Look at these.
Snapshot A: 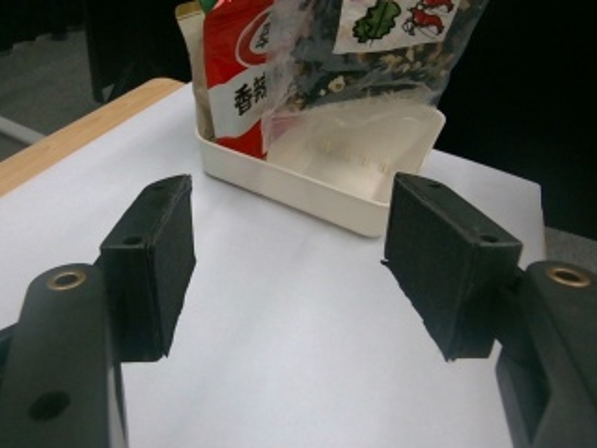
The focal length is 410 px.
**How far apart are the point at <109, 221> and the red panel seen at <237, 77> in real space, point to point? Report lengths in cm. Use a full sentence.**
Going straight from the point at <109, 221> to the red panel seen at <237, 77> covers 18.1 cm.

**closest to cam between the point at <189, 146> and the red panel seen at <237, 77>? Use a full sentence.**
When the point at <189, 146> and the red panel seen at <237, 77> are compared by distance to the camera, the closer is the red panel seen at <237, 77>.

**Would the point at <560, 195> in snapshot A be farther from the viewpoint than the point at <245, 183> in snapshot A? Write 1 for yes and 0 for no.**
1

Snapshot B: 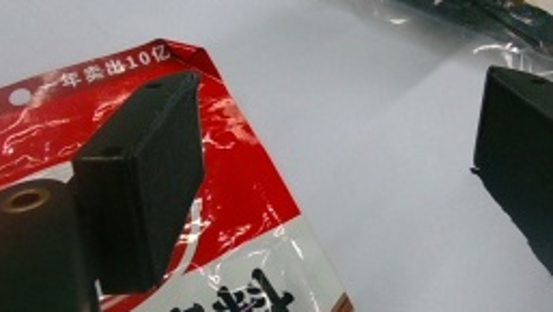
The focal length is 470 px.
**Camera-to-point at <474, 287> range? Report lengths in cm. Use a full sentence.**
Seen from the camera, the point at <474, 287> lies at a depth of 19.0 cm.

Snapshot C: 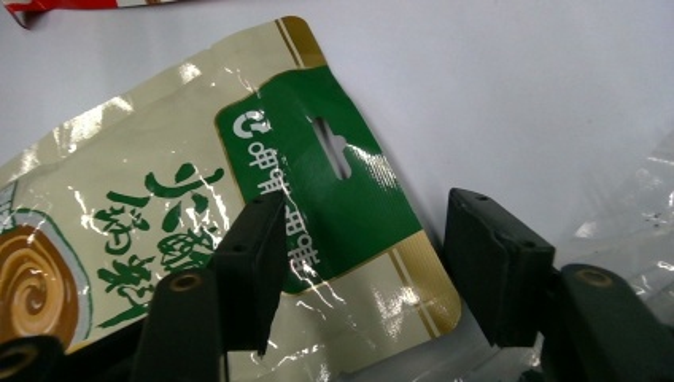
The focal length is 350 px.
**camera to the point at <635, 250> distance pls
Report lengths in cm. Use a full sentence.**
The distance from the camera to the point at <635, 250> is 9.5 cm.

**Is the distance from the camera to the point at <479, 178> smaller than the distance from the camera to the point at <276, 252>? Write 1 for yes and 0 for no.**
0

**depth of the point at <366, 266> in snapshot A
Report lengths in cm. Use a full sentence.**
The scene depth at the point at <366, 266> in snapshot A is 38.7 cm.

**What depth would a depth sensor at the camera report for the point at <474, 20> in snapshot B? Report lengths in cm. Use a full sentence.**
The z-distance from the camera to the point at <474, 20> in snapshot B is 27.0 cm.

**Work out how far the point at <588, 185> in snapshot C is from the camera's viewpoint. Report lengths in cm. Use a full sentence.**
The camera sees the point at <588, 185> in snapshot C at a depth of 10.5 cm.

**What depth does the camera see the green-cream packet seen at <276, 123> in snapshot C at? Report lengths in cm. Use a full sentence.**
The photo places the green-cream packet seen at <276, 123> in snapshot C at a depth of 12.3 cm.

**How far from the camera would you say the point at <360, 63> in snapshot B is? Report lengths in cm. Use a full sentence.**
The scene depth at the point at <360, 63> in snapshot B is 26.2 cm.

